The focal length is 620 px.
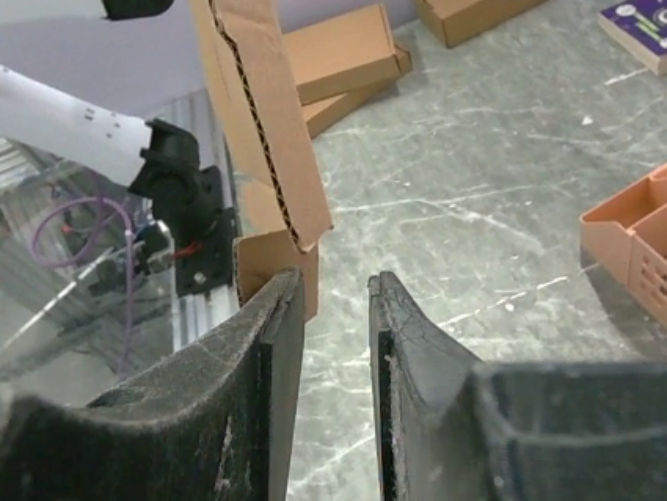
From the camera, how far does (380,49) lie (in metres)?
0.79

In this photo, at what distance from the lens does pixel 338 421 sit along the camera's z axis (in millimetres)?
590

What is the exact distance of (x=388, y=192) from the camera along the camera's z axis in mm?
731

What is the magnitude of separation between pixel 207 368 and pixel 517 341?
0.53m

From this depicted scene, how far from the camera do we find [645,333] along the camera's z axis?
540 mm

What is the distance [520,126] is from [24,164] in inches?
31.07

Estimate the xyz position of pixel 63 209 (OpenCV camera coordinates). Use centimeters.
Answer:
(-41.9, -6.4, 97.3)

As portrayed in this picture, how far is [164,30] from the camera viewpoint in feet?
2.94

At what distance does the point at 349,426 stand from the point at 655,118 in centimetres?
47.2

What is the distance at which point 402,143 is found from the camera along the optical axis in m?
0.77

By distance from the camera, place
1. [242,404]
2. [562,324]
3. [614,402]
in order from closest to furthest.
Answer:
1. [614,402]
2. [242,404]
3. [562,324]

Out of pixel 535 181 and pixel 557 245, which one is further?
pixel 535 181

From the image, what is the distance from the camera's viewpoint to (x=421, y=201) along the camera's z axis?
2.319ft

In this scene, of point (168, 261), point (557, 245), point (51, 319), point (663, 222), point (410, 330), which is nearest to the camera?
point (410, 330)

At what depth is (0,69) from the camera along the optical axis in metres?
0.59

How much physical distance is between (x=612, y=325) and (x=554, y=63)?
0.38 metres

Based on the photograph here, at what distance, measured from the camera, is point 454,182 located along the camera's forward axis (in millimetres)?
707

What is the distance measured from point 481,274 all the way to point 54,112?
45.8 cm

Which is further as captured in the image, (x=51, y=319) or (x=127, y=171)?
(x=51, y=319)

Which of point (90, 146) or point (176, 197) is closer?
point (90, 146)

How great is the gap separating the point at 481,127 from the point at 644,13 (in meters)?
0.26

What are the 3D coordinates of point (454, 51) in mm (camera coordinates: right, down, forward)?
(170, -280, 841)

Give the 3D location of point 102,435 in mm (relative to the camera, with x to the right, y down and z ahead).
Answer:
(-16, 13, 45)
